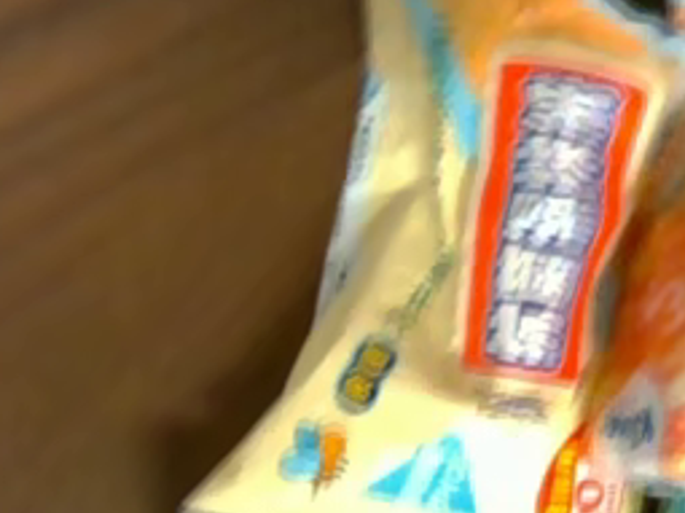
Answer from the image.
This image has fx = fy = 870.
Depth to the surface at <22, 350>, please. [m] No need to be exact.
About 0.29 metres.
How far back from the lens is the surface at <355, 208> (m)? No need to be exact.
0.27 metres or so.
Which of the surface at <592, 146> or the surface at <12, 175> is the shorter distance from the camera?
Pretty sure it's the surface at <592, 146>.
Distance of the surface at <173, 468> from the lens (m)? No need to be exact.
The surface at <173, 468> sits about 0.28 metres away.
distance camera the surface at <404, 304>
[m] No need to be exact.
Roughly 0.24 metres.
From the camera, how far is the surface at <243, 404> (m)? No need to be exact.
0.28 metres or so.
